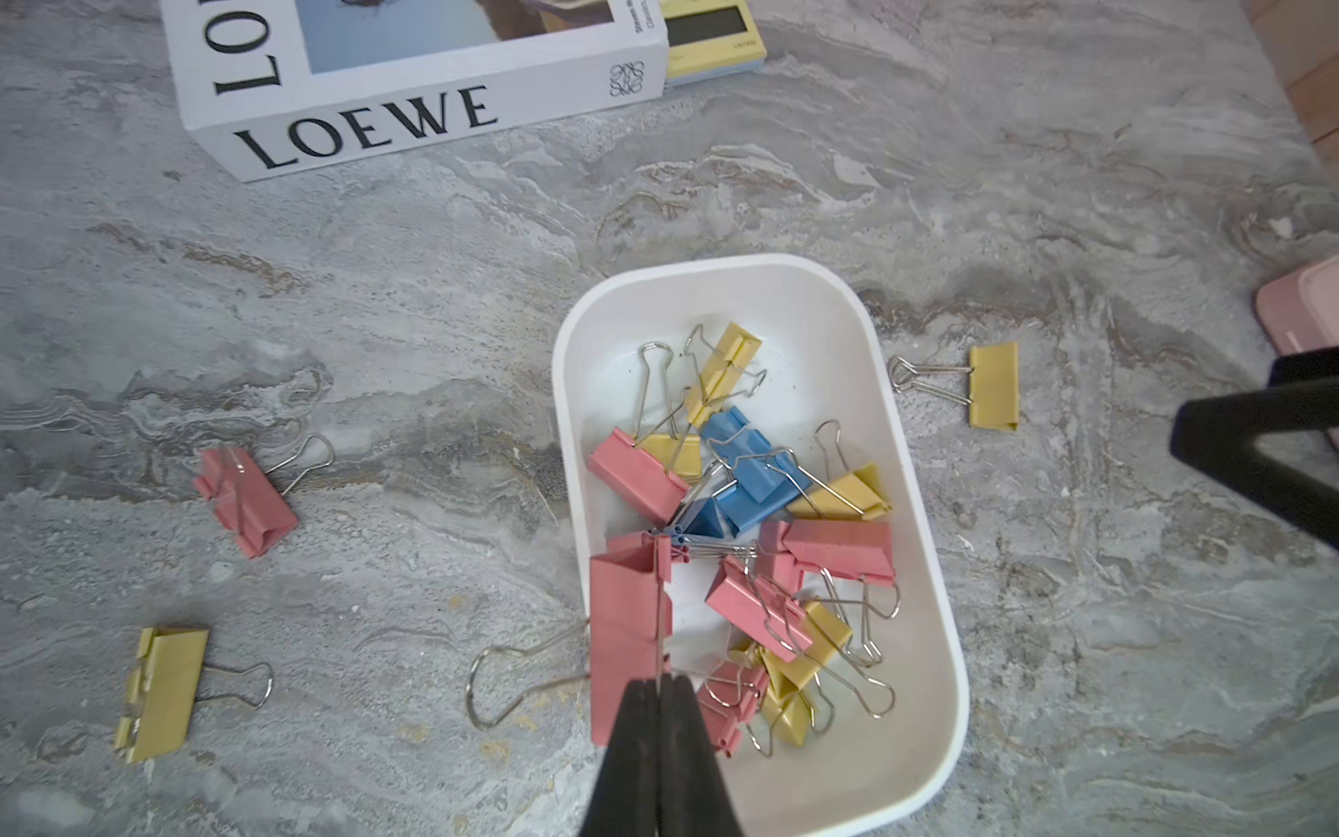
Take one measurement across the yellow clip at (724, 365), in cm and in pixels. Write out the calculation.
True size ≈ 5.3 cm
Endpoints: (689, 422), (745, 331)
Size in the image = sqrt((745 - 689)^2 + (422 - 331)^2) = 107 px
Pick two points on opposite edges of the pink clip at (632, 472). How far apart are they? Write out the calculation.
True size ≈ 5.0 cm
Endpoints: (599, 445), (677, 509)
Size in the image = sqrt((677 - 599)^2 + (509 - 445)^2) = 101 px
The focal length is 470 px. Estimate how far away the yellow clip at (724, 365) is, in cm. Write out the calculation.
Distance = focal length * true size / size in the image = 470 * 5.3 / 107 = 23.3 cm
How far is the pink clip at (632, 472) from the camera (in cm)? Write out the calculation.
Distance = focal length * true size / size in the image = 470 * 5.0 / 101 = 23.3 cm
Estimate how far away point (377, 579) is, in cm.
24.7
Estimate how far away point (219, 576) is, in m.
0.240
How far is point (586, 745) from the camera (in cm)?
24.3
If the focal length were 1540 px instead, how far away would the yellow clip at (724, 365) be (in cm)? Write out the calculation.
Distance = focal length * true size / size in the image = 1540 * 5.3 / 107 = 76.3 cm
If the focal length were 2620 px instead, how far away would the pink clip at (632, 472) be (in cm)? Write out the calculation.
Distance = focal length * true size / size in the image = 2620 * 5.0 / 101 = 129.7 cm
